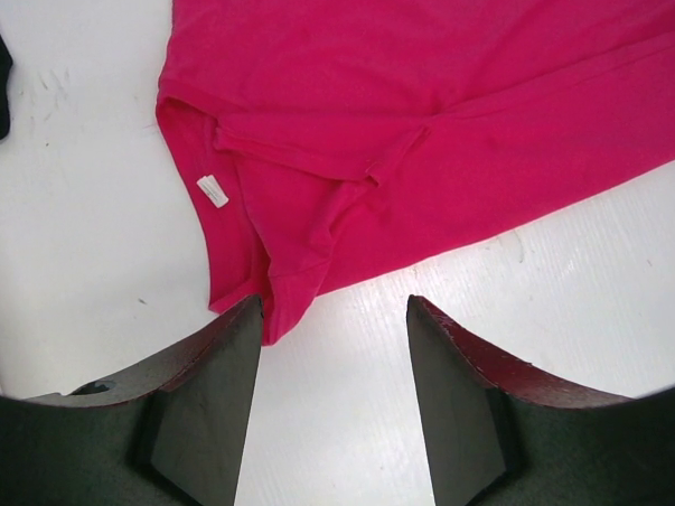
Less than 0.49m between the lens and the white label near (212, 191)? yep
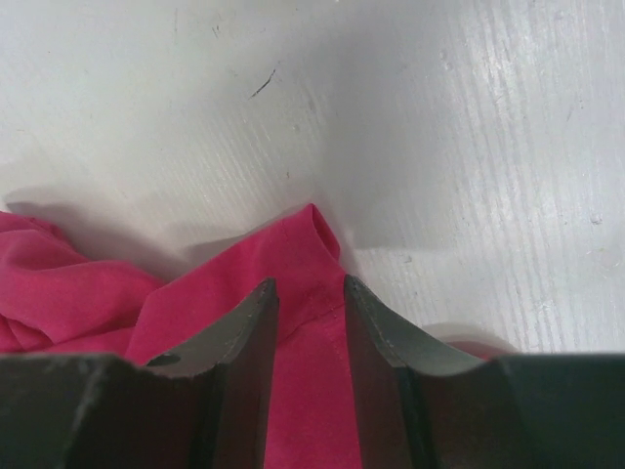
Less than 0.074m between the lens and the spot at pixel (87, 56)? nope
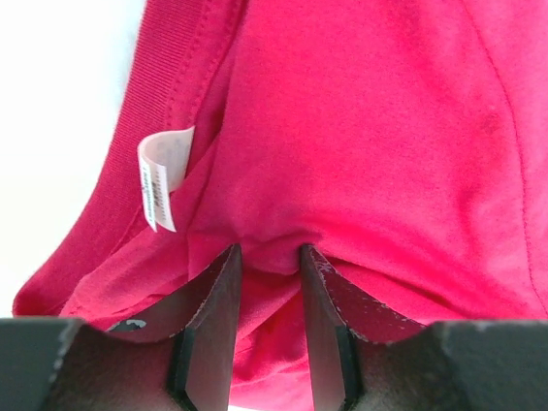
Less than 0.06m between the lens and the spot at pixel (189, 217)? nope
